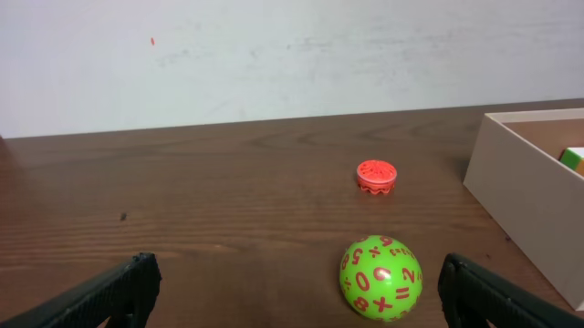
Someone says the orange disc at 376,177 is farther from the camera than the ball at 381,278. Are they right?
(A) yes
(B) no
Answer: (A) yes
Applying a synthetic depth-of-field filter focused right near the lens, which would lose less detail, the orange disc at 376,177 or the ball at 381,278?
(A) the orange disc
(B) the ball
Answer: (B) the ball
